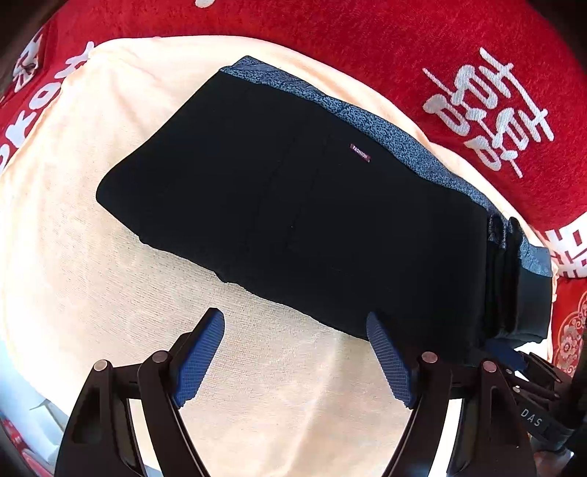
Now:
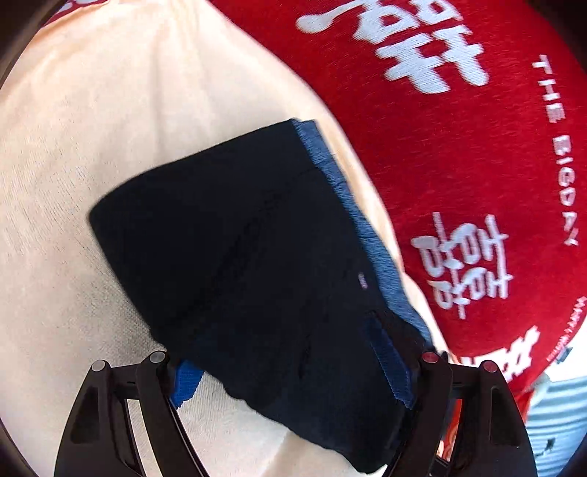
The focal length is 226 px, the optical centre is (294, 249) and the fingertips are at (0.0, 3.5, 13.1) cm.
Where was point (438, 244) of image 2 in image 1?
[447, 100]
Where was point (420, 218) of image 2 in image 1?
[415, 81]
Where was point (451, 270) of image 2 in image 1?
[479, 121]
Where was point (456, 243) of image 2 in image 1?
[465, 90]
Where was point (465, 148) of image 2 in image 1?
out of view
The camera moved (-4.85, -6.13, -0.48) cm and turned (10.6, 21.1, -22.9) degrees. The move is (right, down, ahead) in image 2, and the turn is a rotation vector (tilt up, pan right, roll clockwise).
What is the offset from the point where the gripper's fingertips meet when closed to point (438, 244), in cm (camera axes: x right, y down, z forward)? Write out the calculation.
In image 1: (447, 100)
Lens distortion: too large to triangulate
Depth by eye ≈ 26.7 cm
Right of the camera ≈ 19.9 cm
Down from the camera ≈ -0.7 cm
From the fingertips = (right, down, depth) - fingertips = (19.9, -0.7, 26.7) - (0.0, 3.5, 13.1) = (19.9, -4.2, 13.6) cm
Would closing now pinch that exact spot? no
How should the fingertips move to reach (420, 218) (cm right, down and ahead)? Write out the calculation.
In image 1: (415, 81)
Lens distortion: too large to triangulate
Depth by eye ≈ 26.0 cm
Right of the camera ≈ 16.5 cm
Down from the camera ≈ -4.0 cm
From the fingertips = (right, down, depth) - fingertips = (16.5, -4.0, 26.0) - (0.0, 3.5, 13.1) = (16.5, -7.5, 12.9) cm
Would closing now pinch that exact spot? no
